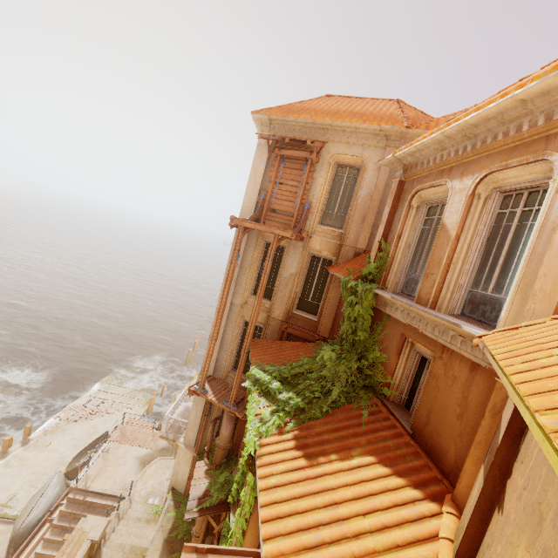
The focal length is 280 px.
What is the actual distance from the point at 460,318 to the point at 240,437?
10.0 m

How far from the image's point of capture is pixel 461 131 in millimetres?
5898

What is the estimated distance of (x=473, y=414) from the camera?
4625 mm

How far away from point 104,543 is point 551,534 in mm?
15912

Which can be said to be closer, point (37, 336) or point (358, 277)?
point (358, 277)

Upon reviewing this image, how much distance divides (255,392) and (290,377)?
1.16 meters

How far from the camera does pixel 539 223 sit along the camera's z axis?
4387 mm

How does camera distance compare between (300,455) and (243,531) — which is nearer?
(300,455)

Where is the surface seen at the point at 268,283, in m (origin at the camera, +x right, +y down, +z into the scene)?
(-0.51, 0.22, 12.95)

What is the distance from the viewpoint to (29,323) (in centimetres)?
4484

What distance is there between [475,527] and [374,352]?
4.42 m

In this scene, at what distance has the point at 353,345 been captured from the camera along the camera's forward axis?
874 cm

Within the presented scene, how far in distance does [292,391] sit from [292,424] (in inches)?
49.2

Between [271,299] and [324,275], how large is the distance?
2.63m

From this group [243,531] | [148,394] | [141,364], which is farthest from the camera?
[141,364]

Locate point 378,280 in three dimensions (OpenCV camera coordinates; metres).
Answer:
(2.97, 0.04, 8.29)

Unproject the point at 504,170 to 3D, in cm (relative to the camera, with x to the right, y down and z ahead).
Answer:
(417, -201, 517)

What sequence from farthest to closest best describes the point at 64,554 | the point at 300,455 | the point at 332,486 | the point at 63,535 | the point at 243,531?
1. the point at 63,535
2. the point at 64,554
3. the point at 243,531
4. the point at 300,455
5. the point at 332,486

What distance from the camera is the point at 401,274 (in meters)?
7.94

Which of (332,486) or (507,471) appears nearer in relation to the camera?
(507,471)

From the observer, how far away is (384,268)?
8.23 metres

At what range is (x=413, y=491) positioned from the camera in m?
4.64

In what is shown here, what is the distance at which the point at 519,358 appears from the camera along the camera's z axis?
7.96ft
